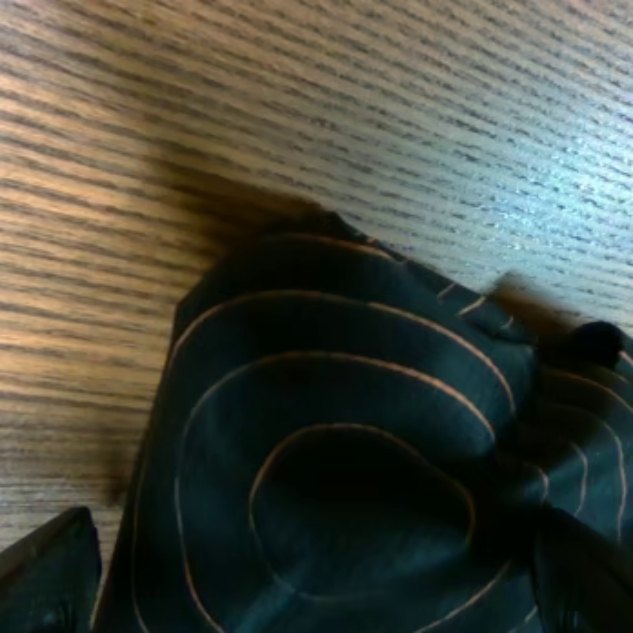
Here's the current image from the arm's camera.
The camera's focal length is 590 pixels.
- lateral/vertical alignment correction for the black garment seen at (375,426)
Tell me briefly.
- Shift it 8mm right and 24mm up.
